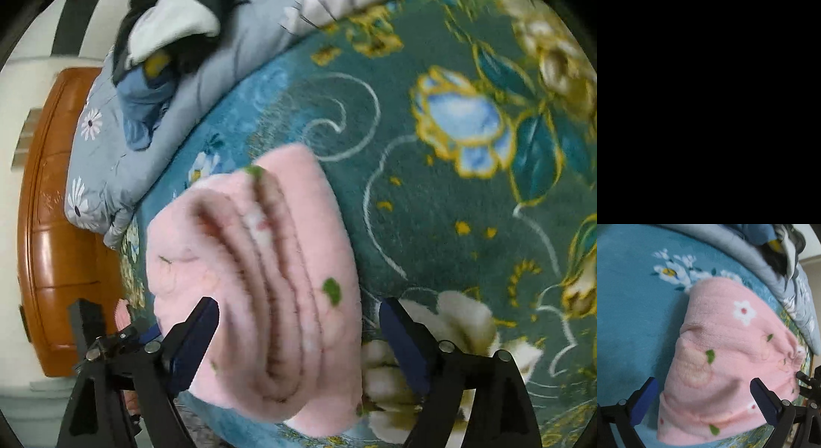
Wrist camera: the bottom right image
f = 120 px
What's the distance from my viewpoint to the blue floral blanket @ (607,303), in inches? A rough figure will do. about 5 in
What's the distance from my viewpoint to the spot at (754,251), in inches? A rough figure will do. about 10 in
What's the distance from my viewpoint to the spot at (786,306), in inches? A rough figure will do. about 15 in
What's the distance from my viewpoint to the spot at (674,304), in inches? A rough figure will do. about 8 in
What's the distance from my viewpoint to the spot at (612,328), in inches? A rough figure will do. about 6 in
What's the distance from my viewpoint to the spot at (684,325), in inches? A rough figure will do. about 6 in
